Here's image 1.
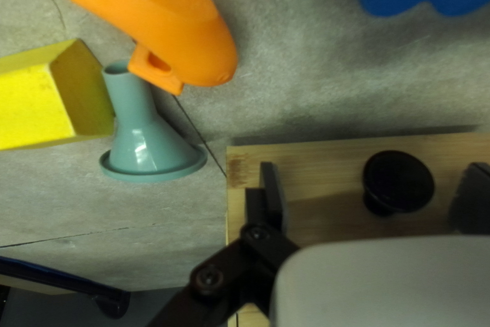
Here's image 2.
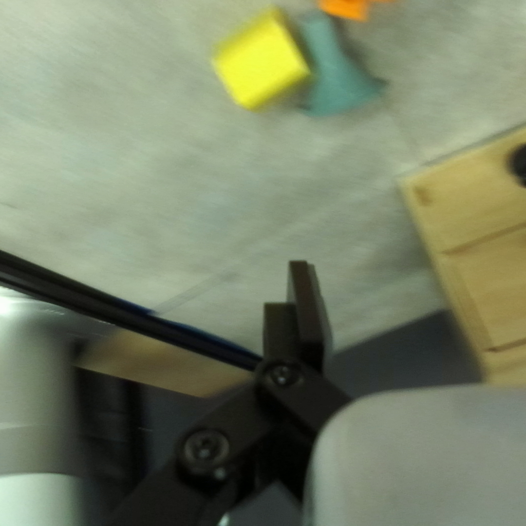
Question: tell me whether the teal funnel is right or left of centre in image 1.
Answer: left

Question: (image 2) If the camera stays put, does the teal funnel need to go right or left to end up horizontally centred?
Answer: left

